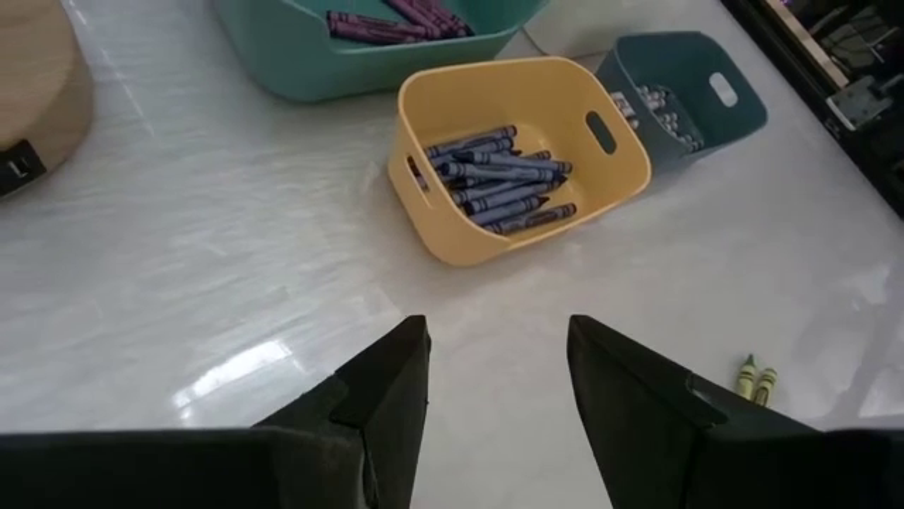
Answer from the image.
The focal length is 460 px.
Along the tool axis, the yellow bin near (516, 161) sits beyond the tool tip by 22 cm.
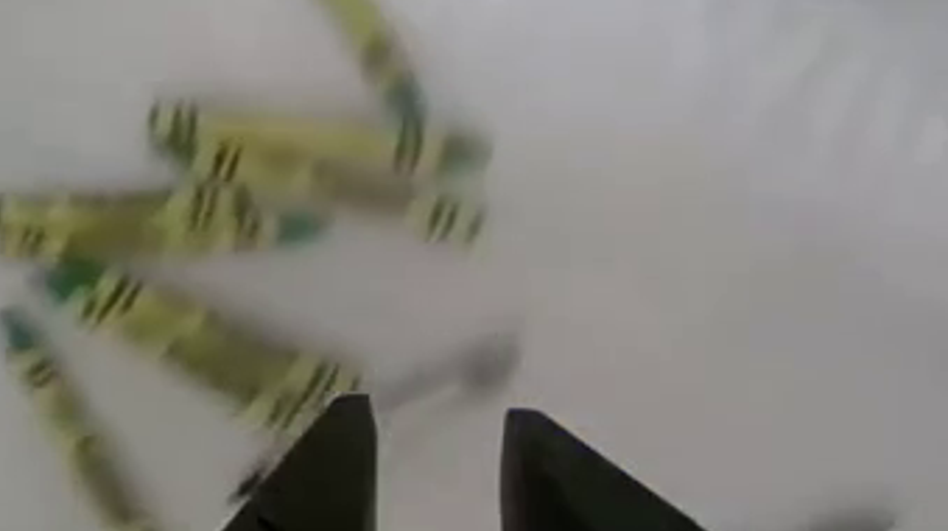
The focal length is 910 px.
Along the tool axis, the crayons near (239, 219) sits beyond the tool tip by 15 cm.
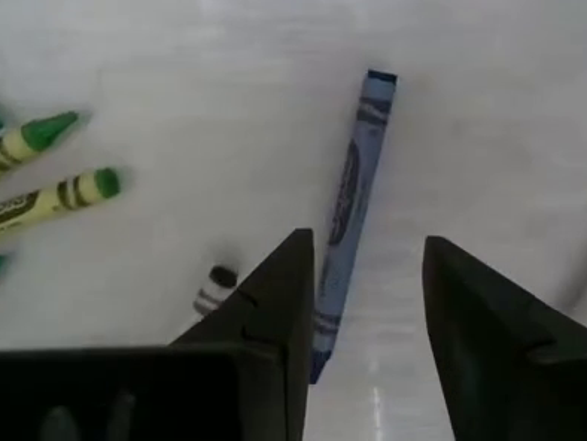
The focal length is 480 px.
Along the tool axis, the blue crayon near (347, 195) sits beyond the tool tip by 2 cm.
